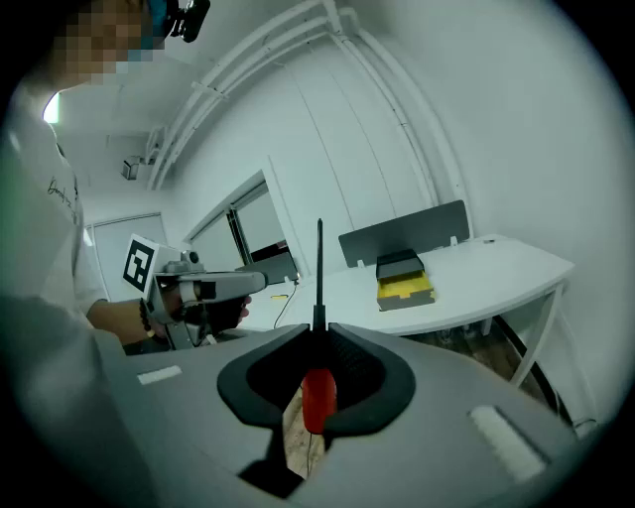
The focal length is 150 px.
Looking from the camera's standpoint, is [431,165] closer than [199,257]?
Yes

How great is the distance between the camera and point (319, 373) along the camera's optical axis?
10.6 cm

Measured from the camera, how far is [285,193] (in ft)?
3.907

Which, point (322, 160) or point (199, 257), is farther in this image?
point (199, 257)

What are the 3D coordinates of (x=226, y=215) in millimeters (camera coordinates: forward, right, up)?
(1706, -1177, 449)

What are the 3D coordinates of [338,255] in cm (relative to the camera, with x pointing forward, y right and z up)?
(114.3, 15.2, -3.5)

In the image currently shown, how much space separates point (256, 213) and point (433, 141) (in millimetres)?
1709

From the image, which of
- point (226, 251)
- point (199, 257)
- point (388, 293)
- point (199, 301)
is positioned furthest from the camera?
point (199, 257)

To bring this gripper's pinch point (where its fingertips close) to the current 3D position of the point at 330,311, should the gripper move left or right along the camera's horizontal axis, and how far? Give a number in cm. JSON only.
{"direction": "right", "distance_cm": 5.6}

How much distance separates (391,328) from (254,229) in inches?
64.41

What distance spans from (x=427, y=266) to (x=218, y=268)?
2468 mm

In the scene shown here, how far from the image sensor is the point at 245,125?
117.4 cm

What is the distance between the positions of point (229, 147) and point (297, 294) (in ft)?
5.540

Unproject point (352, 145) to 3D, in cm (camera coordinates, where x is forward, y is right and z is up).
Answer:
(90.9, 23.5, 74.1)

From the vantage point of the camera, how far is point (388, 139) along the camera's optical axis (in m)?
0.813

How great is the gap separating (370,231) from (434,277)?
46.0cm

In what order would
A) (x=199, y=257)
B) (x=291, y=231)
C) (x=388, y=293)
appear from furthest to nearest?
(x=199, y=257)
(x=291, y=231)
(x=388, y=293)

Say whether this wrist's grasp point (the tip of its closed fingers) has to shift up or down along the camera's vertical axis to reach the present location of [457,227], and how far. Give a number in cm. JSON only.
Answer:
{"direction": "up", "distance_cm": 19.0}

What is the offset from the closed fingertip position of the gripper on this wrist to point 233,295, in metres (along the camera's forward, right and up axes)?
(0.050, -0.093, 0.001)

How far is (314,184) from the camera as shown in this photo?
42.71 inches

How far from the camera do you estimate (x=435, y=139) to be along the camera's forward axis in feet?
2.168

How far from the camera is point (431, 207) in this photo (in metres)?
0.730

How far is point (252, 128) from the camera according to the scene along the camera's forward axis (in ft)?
3.789

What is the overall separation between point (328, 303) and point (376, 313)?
0.818ft

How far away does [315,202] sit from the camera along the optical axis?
43.99 inches

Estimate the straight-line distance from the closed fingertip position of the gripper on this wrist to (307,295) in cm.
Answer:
77.8
